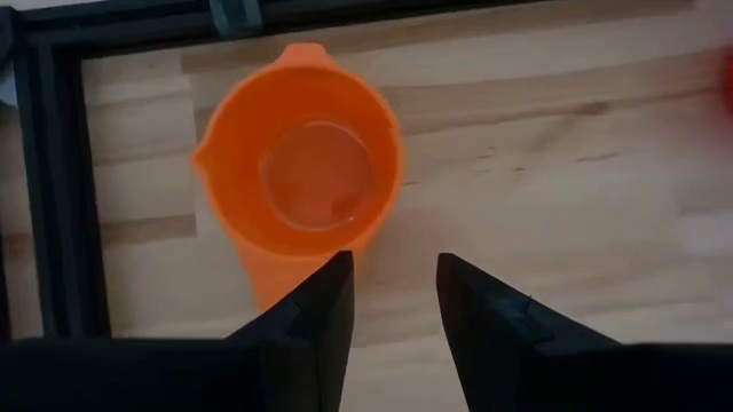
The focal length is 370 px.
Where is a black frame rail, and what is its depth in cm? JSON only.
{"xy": [54, 36], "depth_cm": 19.1}
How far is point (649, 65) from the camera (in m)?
0.21
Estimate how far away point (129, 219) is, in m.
0.21
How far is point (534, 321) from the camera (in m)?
0.07
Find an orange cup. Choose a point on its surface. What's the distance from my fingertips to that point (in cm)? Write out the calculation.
Where the fingertips would meet: at (403, 274), depth ≈ 11.0 cm
Orange cup: at (299, 153), depth ≈ 20.6 cm
Forward = object depth − fingertip depth = 20.6 − 11.0 = 9.6 cm
Right of the fingertips ≈ -4.9 cm
Down from the fingertips ≈ -5.0 cm
Straight-line distance = √(forward² + right² + down²) = √(9.6² + (-4.9)² + (-5.0)²) = 11.9 cm
